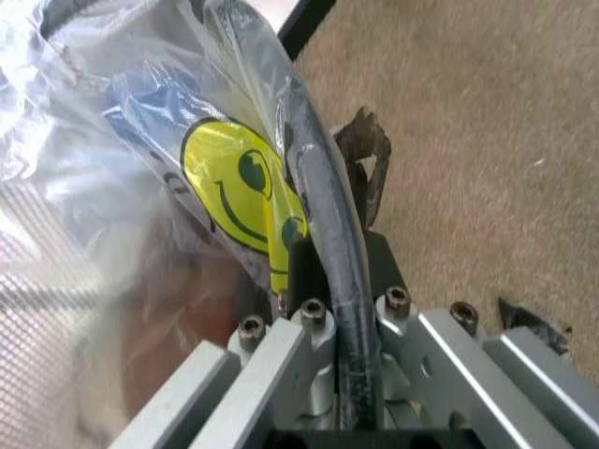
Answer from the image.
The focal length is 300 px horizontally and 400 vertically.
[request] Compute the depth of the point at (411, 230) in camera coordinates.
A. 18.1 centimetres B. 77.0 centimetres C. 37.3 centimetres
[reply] C
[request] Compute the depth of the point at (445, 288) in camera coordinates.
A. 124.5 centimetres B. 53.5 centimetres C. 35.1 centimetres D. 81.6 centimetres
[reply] C
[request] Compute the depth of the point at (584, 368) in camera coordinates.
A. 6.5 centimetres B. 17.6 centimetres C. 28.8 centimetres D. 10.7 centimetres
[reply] C
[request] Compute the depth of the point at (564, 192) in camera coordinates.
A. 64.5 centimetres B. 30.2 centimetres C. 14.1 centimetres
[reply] B
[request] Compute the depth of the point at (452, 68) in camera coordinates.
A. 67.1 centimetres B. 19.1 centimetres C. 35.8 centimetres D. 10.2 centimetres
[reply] C
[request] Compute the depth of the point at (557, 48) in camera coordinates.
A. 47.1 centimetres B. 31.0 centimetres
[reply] B
